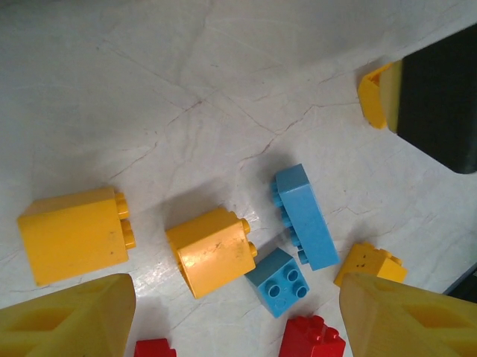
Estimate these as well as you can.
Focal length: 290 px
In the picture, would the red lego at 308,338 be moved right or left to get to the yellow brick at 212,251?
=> left
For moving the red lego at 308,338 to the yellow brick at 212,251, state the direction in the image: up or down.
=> up
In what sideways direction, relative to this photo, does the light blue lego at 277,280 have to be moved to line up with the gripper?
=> left
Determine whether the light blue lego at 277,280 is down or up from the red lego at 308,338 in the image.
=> up
